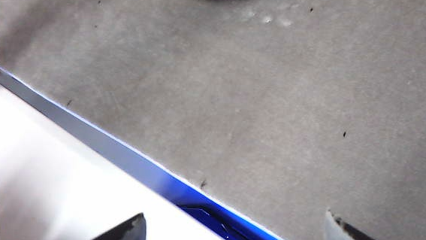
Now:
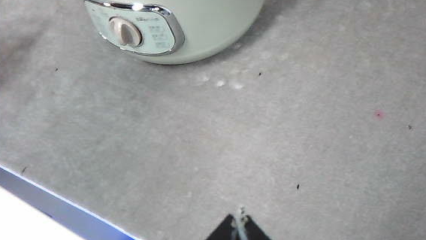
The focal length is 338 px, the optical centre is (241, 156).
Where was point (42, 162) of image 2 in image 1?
[86, 96]
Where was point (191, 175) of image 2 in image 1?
[232, 117]
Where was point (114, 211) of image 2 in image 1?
[155, 148]
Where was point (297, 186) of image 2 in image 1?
[344, 134]
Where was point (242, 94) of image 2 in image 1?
[290, 32]
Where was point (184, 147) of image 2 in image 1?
[226, 88]
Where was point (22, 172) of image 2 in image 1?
[67, 105]
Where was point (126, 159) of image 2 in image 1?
[167, 97]
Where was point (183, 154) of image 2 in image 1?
[225, 95]
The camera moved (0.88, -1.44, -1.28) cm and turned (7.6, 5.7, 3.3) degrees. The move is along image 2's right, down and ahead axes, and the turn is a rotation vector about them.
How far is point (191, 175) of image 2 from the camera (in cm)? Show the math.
Same point in image 1: (232, 117)
Lens distortion: small
With the camera's turn undone = (232, 117) rotated by (-7.6, -5.7, -3.3) degrees = (197, 163)
Parallax in y = 163 - 175 = -12 px
Pixels from centre = 163 - 156 = 7 px
Depth = (focal length · move down - pixels from centre · move ahead) / parallax = (338 · (-1.44) - 7 · (-1.28)) / (-12) = (-486.72 - (-8.96)) / (-12) = -477.76 / (-12) = 39.8 cm
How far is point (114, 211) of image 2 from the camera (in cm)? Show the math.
Same point in image 1: (155, 148)
Lens distortion: small
With the camera's turn undone = (155, 148) rotated by (-7.6, -5.7, -3.3) degrees = (118, 200)
Parallax in y = 200 - 211 = -11 px
Pixels from centre = 200 - 156 = 44 px
Depth = (focal length · move down - pixels from centre · move ahead) / parallax = (338 · (-1.44) - 44 · (-1.28)) / (-11) = (-486.72 - (-56.32)) / (-11) = -430.4 / (-11) = 39.1 cm
